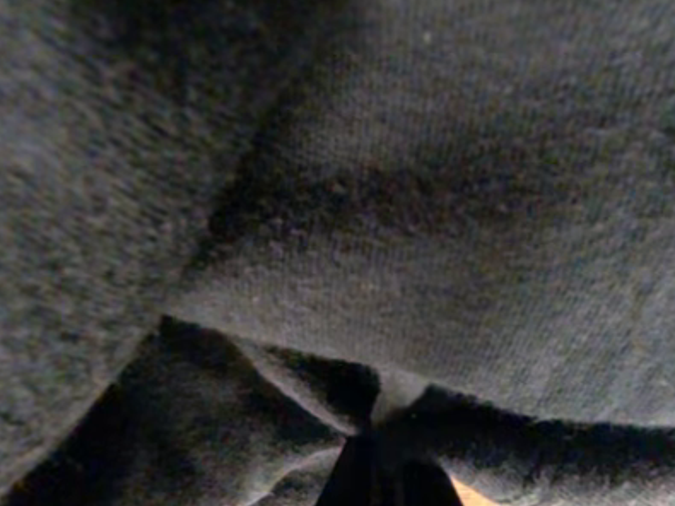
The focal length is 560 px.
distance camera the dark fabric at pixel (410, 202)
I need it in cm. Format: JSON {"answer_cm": 6.1}
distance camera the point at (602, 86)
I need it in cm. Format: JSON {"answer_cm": 5.4}
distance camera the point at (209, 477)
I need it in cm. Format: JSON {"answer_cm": 9.3}
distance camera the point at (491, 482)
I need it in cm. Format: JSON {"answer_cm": 8.7}
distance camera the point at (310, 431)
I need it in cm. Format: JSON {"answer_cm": 9.6}
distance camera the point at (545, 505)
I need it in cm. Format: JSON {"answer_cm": 8.7}
